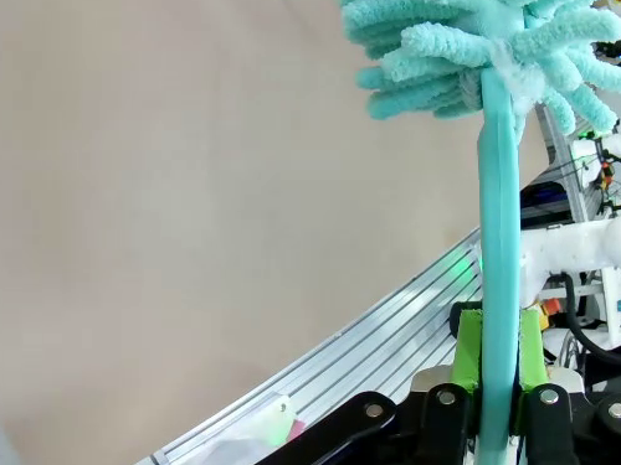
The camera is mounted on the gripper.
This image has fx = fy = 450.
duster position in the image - (487, 13)
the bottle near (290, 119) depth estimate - no bottle visible
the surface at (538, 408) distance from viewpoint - 92 mm
